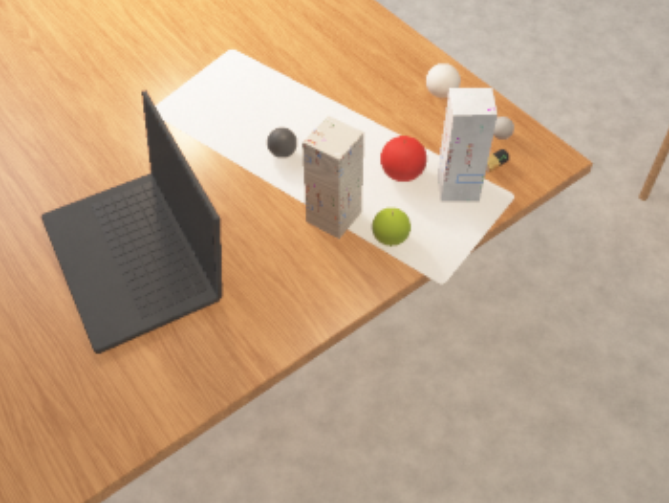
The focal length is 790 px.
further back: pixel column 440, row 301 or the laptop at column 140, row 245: Pixel column 440, row 301.
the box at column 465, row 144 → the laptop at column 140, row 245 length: 1.8 feet.
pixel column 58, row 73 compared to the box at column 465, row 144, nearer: The box at column 465, row 144.
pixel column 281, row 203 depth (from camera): 4.6 feet.
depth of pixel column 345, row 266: 4.3 feet.
